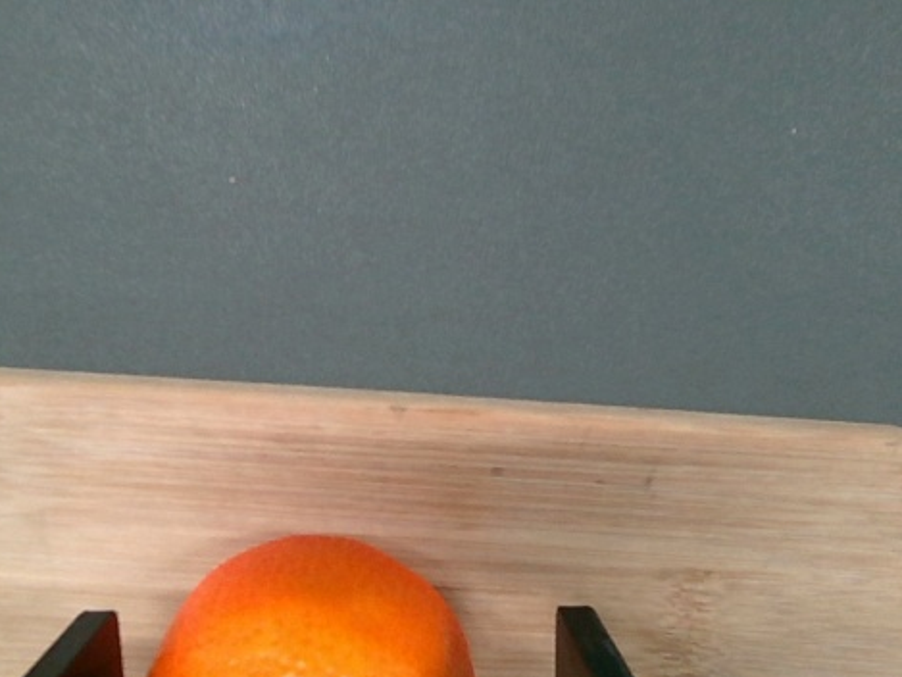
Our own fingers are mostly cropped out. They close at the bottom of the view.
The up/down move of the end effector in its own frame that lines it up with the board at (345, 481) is 3.6 centimetres up.
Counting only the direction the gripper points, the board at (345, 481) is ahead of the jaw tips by 1.7 centimetres.
